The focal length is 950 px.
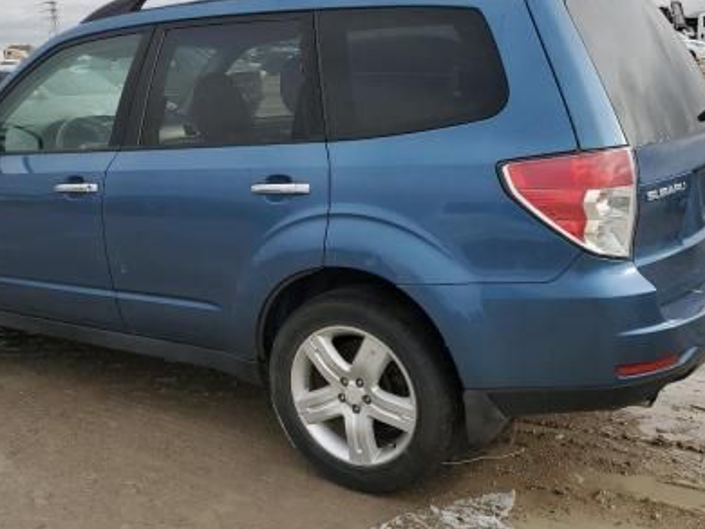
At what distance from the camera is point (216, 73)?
384 cm

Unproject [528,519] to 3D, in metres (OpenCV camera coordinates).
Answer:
(0.63, 0.91, 3.41)

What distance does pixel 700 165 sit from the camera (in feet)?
11.2

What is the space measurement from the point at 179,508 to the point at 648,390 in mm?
1737

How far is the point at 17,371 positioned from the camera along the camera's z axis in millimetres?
5084

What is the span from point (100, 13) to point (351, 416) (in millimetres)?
2205

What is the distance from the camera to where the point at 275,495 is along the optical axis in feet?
11.9

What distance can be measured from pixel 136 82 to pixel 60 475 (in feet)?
5.53

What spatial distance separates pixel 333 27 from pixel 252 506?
5.94 feet

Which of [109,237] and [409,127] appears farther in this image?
[109,237]

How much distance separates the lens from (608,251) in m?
2.98

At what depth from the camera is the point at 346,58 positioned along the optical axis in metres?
3.48

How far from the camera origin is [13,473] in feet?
12.7

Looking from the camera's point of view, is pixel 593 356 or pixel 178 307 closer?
pixel 593 356

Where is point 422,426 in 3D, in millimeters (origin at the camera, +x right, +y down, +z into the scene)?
(241, 565, 3312)

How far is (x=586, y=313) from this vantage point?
117 inches

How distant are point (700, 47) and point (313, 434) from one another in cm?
3276

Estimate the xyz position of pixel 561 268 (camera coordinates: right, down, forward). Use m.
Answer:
(0.65, 0.01, 2.99)

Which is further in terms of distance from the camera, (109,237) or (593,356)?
(109,237)

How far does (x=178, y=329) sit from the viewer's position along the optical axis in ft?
12.9

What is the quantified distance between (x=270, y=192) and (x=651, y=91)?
1384 millimetres
